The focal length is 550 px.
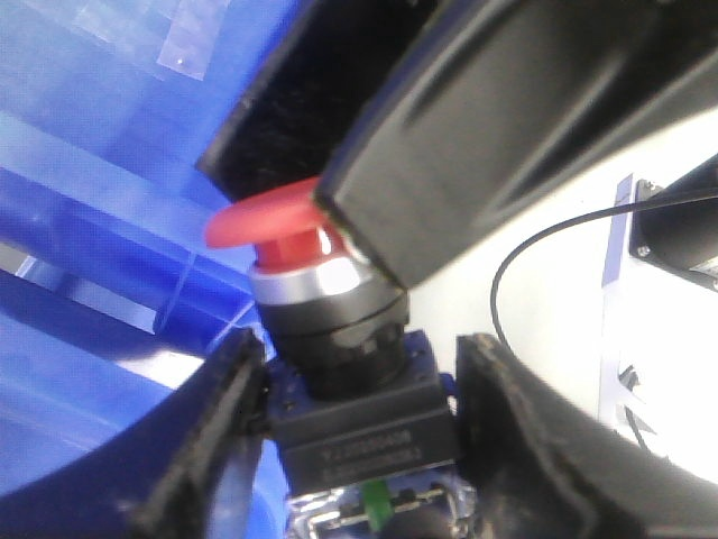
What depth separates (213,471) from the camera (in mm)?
83

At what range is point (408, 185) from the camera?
0.095 m

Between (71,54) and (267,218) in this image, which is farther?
(71,54)

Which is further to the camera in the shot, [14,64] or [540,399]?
[14,64]

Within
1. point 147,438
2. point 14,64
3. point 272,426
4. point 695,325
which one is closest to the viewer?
point 147,438

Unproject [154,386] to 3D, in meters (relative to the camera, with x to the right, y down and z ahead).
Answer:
(-0.059, 0.040, 0.160)

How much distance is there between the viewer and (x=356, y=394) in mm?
95

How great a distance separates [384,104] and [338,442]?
0.051m

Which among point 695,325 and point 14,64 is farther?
point 695,325

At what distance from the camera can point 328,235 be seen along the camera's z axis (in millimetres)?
99

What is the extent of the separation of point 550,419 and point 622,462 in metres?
0.012

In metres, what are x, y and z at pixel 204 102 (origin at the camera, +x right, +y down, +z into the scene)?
(-0.106, -0.099, 0.380)

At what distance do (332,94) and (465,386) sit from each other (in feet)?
0.215

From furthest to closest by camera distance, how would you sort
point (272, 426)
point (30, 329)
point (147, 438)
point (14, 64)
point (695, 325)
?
1. point (695, 325)
2. point (14, 64)
3. point (30, 329)
4. point (272, 426)
5. point (147, 438)

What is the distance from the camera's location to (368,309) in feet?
0.324

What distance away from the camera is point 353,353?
9.9 cm

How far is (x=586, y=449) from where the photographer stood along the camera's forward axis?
76 millimetres

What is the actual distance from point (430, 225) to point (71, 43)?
343 millimetres

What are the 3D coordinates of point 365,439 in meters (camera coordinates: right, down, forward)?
(0.001, 0.032, 0.093)

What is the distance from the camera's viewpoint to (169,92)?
373 mm

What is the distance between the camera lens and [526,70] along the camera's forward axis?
9.1 cm

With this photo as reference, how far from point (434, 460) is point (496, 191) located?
1.98 inches

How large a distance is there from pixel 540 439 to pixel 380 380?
1.01 inches
